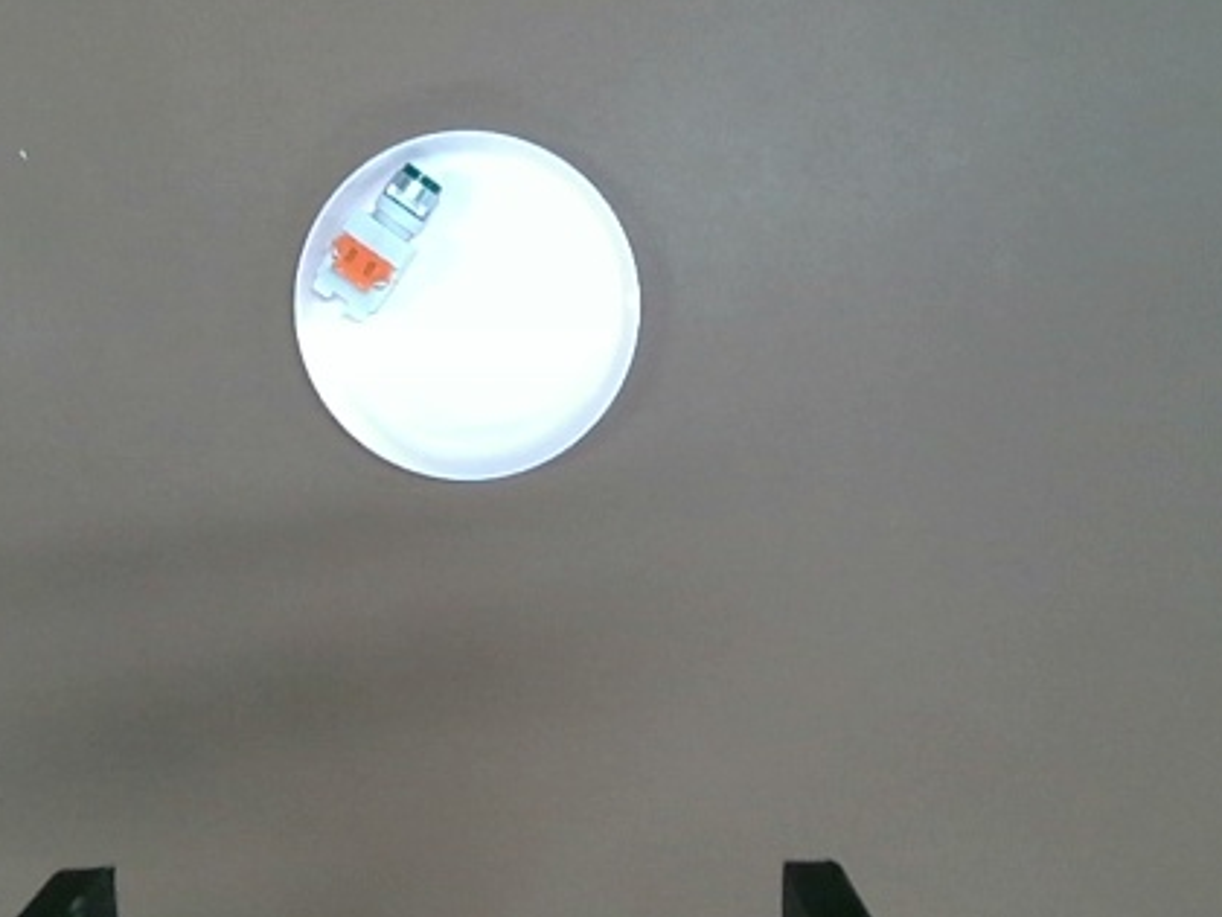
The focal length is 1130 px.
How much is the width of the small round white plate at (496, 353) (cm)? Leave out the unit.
18.4
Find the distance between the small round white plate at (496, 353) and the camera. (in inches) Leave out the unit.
24.4
